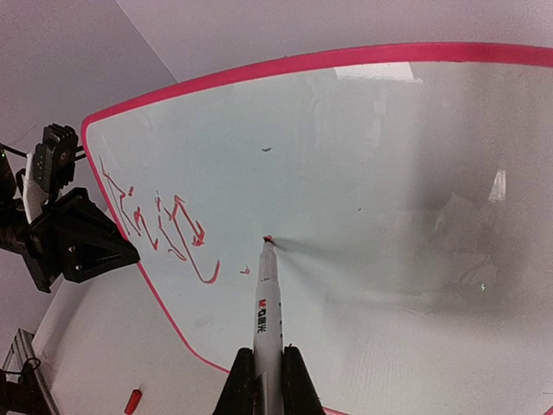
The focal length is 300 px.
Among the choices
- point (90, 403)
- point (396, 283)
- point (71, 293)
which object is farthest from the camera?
point (71, 293)

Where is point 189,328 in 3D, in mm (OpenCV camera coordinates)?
(-78, 118, 268)

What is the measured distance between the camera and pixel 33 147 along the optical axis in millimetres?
474

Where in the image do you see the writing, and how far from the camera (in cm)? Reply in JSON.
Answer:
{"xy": [160, 229], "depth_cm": 19.5}

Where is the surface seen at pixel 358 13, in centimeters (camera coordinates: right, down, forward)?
(11.8, -26.1, 32.9)

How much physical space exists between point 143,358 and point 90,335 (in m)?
0.156

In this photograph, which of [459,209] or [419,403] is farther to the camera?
[419,403]

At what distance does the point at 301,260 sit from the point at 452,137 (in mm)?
89

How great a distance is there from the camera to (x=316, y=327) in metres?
0.165

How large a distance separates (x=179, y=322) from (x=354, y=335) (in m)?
0.188

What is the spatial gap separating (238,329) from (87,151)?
180mm

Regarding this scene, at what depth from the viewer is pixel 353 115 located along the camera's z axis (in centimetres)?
9.5

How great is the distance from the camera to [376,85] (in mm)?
85

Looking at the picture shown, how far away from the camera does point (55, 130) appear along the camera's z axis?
18.8cm

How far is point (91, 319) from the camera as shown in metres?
0.457

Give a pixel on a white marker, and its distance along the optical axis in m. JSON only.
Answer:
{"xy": [266, 303], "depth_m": 0.108}

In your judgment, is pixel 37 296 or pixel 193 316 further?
pixel 37 296

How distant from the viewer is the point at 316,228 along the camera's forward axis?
5.06 inches

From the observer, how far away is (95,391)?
36.7 centimetres
